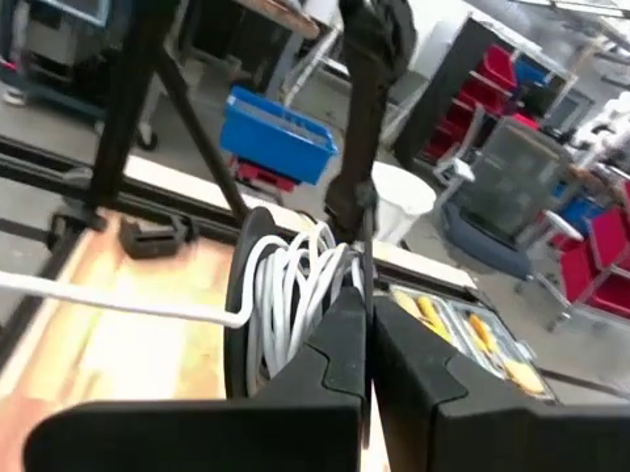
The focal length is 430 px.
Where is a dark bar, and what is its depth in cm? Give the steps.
Location: (125, 98)
Edges: (110, 95), (141, 105)
Size in the image = √((141 − 110)² + (105 − 95)²) = 33 px
Physical size ≈ 3.7 cm
Depth = focal length × physical size / size in the image = 430 × 3.7 / 33 = 48.2 cm
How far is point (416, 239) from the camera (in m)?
2.83
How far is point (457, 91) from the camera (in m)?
4.37
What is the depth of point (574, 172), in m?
3.16
